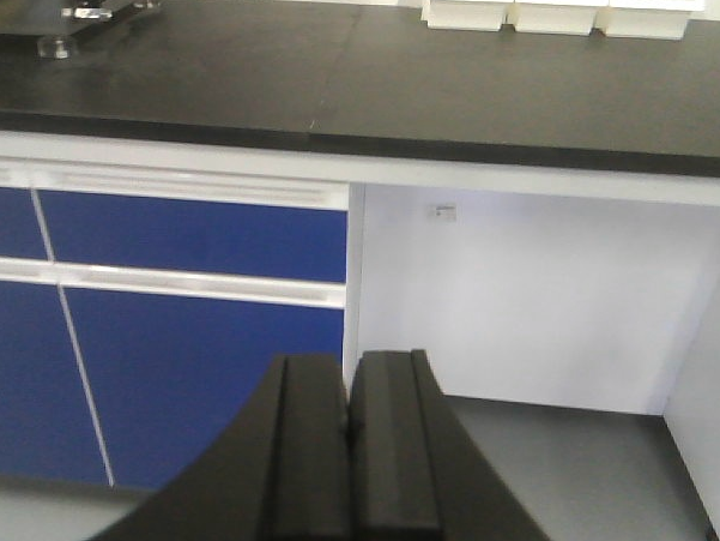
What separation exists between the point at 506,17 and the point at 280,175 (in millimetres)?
643

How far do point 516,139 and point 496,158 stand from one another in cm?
3.1

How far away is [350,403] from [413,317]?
3.589 ft

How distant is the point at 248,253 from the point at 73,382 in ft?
1.225

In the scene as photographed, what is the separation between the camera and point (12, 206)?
73.0 centimetres

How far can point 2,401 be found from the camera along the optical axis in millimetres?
918

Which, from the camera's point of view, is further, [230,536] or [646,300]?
[646,300]

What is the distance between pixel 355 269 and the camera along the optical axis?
0.899 m

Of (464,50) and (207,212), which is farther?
(464,50)

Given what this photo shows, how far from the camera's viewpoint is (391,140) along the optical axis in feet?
2.030

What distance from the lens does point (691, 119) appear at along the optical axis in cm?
69.4

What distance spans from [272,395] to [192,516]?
3.1 cm

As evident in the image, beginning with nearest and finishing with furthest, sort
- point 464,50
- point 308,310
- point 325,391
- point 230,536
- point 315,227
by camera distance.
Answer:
point 230,536 → point 325,391 → point 315,227 → point 308,310 → point 464,50

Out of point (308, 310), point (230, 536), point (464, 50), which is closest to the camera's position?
point (230, 536)

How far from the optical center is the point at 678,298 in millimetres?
1115

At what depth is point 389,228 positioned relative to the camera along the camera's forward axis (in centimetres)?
109.1

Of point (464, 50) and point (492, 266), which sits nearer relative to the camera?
point (464, 50)

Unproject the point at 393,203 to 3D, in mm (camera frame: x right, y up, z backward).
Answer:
(61, 122, -1064)

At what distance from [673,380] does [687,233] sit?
0.339 metres

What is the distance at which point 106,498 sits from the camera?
1079 millimetres

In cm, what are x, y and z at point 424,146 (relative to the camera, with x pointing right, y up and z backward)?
(6.8, 13.1, -61.8)

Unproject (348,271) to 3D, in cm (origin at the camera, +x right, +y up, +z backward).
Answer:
(-1.5, -0.1, -74.8)

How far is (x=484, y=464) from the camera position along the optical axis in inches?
3.27
